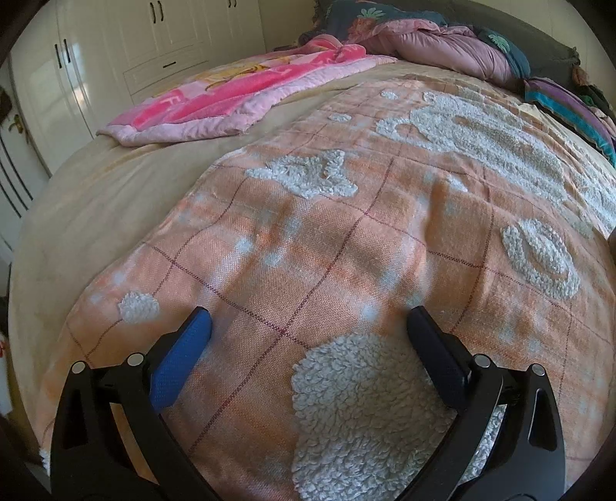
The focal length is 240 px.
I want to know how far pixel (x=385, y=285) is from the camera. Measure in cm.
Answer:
9.6
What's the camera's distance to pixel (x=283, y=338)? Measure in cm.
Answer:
8.7
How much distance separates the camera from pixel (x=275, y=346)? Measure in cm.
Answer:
8.5
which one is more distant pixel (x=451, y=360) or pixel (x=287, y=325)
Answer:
pixel (x=287, y=325)
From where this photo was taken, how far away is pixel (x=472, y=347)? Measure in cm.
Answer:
7.4
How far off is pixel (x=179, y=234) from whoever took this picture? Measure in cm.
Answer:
13.0
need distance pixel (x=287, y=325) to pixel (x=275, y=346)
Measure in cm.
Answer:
1.0
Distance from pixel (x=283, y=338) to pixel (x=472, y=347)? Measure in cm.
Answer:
7.9
